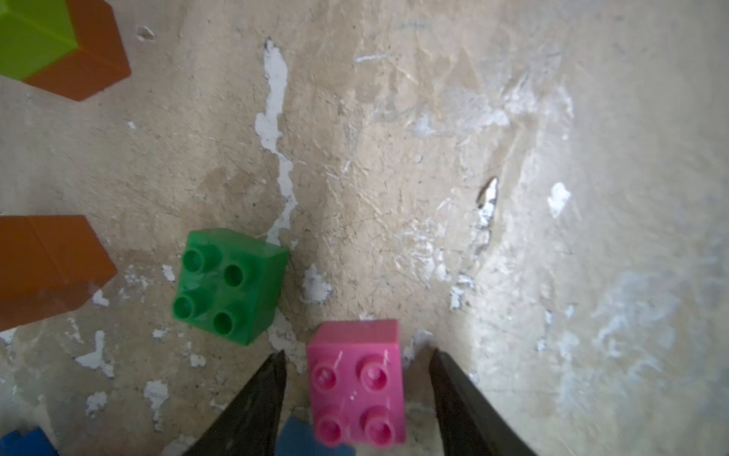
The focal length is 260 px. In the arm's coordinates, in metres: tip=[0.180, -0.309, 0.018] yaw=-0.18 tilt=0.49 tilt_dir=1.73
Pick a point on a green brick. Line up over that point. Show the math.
Green brick: pixel (229, 284)
Where the gripper would land: (362, 368)
Gap right in the picture ~ -0.043 m
Gap up in the picture ~ 0.032 m
Picture right, in the arm's axes = (cos(yaw), sin(yaw)) = (cos(-0.18), sin(-0.18)) = (0.984, -0.179)
Picture up, in the arm's axes = (-sin(yaw), cos(yaw)) = (0.179, 0.984)
Move = gap right * picture right + gap up * picture up = -0.043 * (0.984, -0.179) + 0.032 * (0.179, 0.984) = (-0.037, 0.039) m
Goal = tip + move = (0.180, -0.309) + (-0.037, 0.039) = (0.143, -0.270) m
Length of the move = sqrt((-0.037)**2 + 0.039**2) = 0.054 m
Lined up to begin with (within 0.02 m)? 0.054 >= 0.02, so no
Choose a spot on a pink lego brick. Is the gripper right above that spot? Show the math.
Pink lego brick: pixel (357, 381)
Where the gripper would land: (362, 368)
Gap right in the picture ~ 0.000 m
Gap up in the picture ~ 0.003 m
Picture right, in the arm's axes = (cos(yaw), sin(yaw)) = (cos(-0.18), sin(-0.18)) = (0.984, -0.179)
Picture up, in the arm's axes = (-sin(yaw), cos(yaw)) = (0.179, 0.984)
Move = gap right * picture right + gap up * picture up = 0.000 * (0.984, -0.179) + 0.003 * (0.179, 0.984) = (0.001, 0.003) m
Goal = tip + move = (0.180, -0.309) + (0.001, 0.003) = (0.181, -0.306) m
Length of the move = sqrt(0.001**2 + 0.003**2) = 0.003 m
Lined up (within 0.02 m)? 0.003 < 0.02, so yes
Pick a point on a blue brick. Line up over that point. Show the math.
Blue brick: pixel (293, 436)
Where the gripper would land: (362, 368)
Gap right in the picture ~ -0.028 m
Gap up in the picture ~ -0.029 m
Picture right, in the arm's axes = (cos(yaw), sin(yaw)) = (cos(-0.18), sin(-0.18)) = (0.984, -0.179)
Picture up, in the arm's axes = (-sin(yaw), cos(yaw)) = (0.179, 0.984)
Move = gap right * picture right + gap up * picture up = -0.028 * (0.984, -0.179) + (-0.029) * (0.179, 0.984) = (-0.033, -0.024) m
Goal = tip + move = (0.180, -0.309) + (-0.033, -0.024) = (0.147, -0.333) m
Length of the move = sqrt((-0.033)**2 + (-0.024)**2) = 0.041 m
Lined up to begin with (within 0.02 m)? 0.041 >= 0.02, so no
